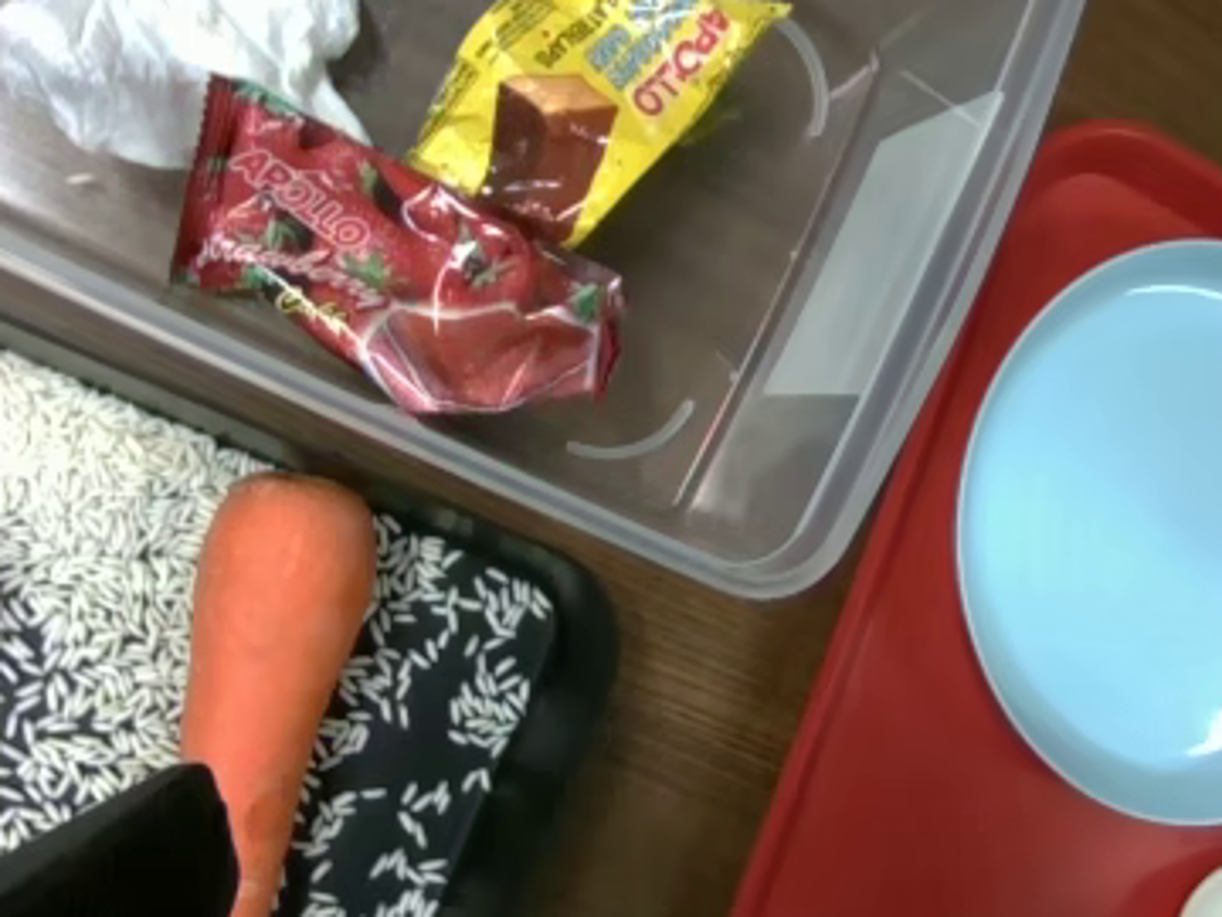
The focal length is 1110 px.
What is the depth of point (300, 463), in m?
0.28
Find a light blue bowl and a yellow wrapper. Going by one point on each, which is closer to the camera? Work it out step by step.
Light blue bowl: pixel (1196, 487), depth ~ 37.1 cm
Yellow wrapper: pixel (602, 56), depth ~ 27.5 cm
Compare the depths: 27.5 < 37.1
Answer: yellow wrapper
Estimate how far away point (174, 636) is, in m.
0.27
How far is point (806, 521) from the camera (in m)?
0.23
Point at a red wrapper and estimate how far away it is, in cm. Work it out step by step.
Position in the image: (473, 314)
Edge pixels: (190, 175), (599, 389)
Size in pixels = sqrt((599 - 190)**2 + (389 - 175)**2) = 462 px
Physical size ~ 10.6 cm
Distance = focal length * physical size / size in pixels = 1110 * 10.6 / 462 = 25.5 cm
